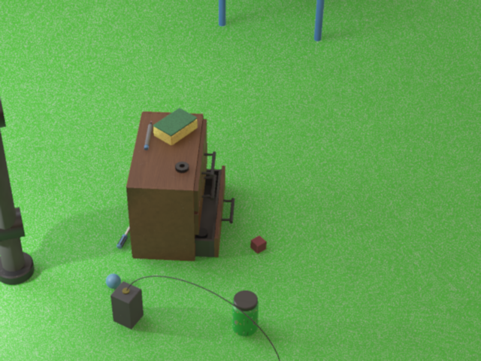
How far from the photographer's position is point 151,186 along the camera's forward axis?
268.4 cm

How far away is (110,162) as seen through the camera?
3190 millimetres

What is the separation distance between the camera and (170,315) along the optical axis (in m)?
2.703

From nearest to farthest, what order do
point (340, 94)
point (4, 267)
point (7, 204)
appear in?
1. point (7, 204)
2. point (4, 267)
3. point (340, 94)

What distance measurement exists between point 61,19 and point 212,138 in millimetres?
954

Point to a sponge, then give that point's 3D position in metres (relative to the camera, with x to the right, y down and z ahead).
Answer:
[175, 126], at (-0.188, -0.155, 2.822)

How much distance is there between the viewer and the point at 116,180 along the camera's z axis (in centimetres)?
312.1

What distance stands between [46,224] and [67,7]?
4.086ft

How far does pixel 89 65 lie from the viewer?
3599 mm

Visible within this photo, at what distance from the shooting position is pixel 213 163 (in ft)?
9.283

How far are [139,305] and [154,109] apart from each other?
954mm

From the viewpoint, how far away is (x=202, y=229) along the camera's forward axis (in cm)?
292.5

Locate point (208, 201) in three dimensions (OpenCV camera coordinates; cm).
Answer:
(-9.9, 6.4, 304.0)

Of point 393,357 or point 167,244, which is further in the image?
point 167,244

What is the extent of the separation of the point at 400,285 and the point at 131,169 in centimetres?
83.4

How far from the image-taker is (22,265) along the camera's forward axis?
2.778 meters

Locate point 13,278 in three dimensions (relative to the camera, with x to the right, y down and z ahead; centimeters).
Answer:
(-64.1, 27.7, 275.7)

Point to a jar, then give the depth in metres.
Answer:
(249, 308), 2.576 metres
